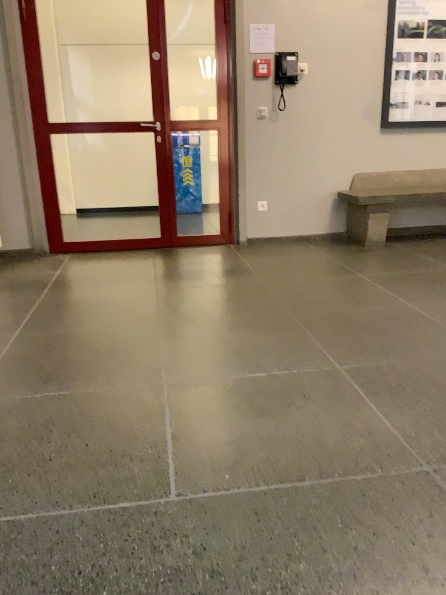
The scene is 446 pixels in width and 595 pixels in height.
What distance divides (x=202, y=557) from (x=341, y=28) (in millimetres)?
4328

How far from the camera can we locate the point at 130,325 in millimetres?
2621

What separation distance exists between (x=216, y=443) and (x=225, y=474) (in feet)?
0.51

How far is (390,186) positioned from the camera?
430 cm

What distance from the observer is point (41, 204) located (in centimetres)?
423

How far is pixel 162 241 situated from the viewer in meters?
4.55

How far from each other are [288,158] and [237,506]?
3.67m

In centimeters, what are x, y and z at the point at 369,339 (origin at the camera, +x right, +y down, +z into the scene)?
(70, 23, 236)

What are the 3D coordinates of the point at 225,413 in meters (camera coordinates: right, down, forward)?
(0.01, 0.43, 1.74)

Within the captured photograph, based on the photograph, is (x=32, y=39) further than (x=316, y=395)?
Yes

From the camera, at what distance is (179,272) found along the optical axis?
371cm

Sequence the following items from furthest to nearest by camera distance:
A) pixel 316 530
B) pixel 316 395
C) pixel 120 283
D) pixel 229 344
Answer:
1. pixel 120 283
2. pixel 229 344
3. pixel 316 395
4. pixel 316 530

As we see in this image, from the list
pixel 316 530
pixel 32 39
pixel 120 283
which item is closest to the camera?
pixel 316 530

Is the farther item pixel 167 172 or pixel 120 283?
pixel 167 172

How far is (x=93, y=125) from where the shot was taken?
167 inches

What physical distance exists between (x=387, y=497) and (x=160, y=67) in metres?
3.85

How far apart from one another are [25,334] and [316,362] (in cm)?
148

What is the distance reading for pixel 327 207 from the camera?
4625 mm

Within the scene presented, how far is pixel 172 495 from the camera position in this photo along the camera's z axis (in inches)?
52.5

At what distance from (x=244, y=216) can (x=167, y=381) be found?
9.23 ft

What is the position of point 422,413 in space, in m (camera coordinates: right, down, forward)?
(0.69, 0.42, 1.70)

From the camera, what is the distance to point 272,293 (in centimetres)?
311
